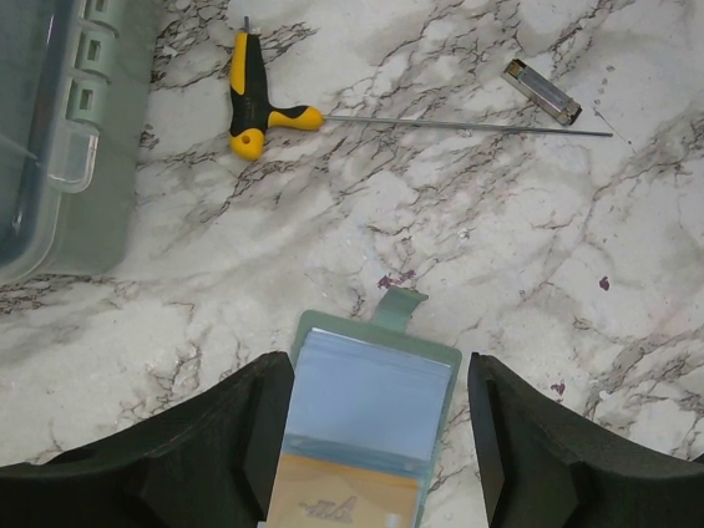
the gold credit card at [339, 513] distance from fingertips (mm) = 178
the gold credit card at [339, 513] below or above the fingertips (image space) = below
